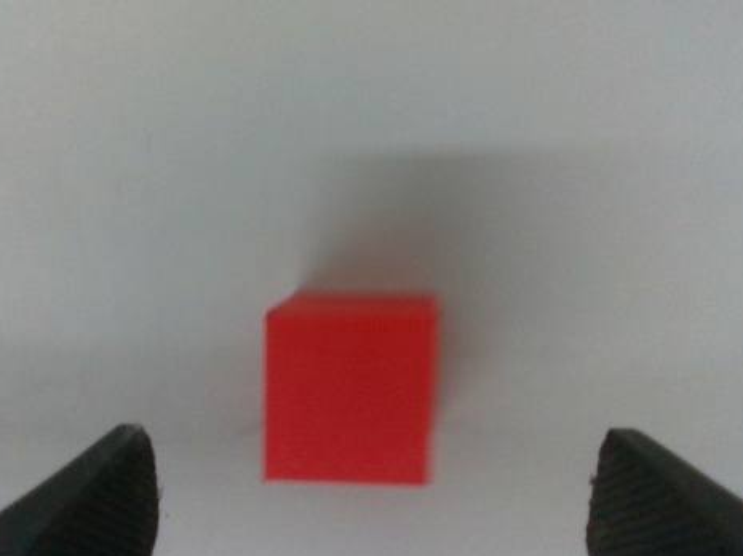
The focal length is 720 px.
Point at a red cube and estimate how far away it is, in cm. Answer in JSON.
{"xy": [352, 342], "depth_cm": 18.3}
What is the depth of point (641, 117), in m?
0.234
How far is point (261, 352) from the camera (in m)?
0.254
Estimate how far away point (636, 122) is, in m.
0.234
